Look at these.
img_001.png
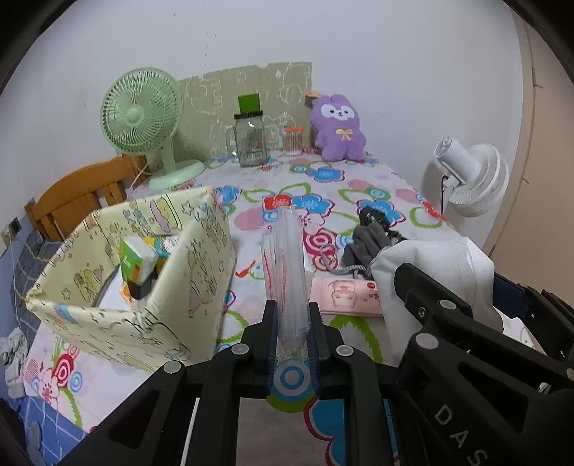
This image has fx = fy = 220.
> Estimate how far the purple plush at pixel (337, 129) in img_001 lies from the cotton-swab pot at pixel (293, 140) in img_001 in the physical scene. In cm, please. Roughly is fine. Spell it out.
thirteen centimetres
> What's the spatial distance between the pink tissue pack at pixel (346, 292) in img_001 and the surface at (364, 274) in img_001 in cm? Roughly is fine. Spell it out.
four centimetres
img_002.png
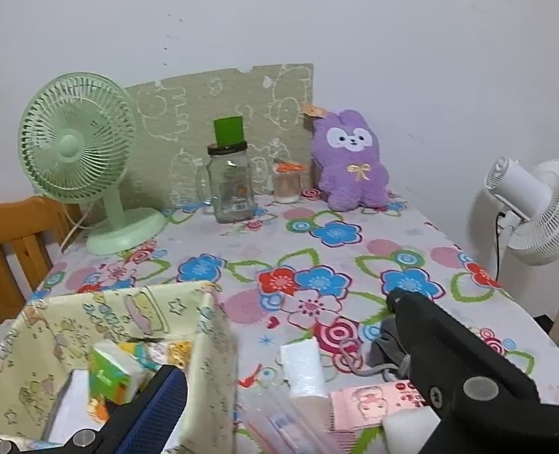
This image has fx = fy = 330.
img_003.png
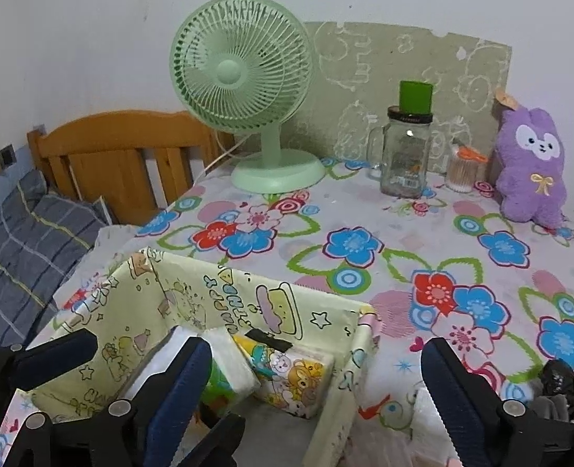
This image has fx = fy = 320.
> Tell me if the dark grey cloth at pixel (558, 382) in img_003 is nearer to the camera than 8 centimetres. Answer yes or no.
no
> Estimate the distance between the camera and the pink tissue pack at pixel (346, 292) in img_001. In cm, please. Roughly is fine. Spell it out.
twenty centimetres
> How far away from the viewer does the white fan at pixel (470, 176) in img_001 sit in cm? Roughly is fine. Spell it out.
fifty centimetres
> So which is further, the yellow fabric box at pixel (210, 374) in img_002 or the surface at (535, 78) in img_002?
the surface at (535, 78) in img_002
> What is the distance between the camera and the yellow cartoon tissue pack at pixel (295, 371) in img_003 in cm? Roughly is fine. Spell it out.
twenty centimetres
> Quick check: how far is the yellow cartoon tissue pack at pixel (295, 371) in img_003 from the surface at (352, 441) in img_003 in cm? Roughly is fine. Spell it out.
seven centimetres
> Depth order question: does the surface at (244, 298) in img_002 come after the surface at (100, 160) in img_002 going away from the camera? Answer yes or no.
no
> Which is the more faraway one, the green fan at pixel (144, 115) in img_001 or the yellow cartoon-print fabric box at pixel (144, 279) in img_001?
the green fan
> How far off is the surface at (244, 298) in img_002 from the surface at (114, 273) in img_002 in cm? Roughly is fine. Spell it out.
twenty-four centimetres
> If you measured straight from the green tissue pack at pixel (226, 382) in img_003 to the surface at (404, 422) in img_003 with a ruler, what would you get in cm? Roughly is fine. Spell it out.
fourteen centimetres
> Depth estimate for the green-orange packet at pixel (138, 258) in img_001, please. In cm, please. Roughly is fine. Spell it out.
seventeen centimetres
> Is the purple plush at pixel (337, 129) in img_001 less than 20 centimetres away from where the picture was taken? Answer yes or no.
no
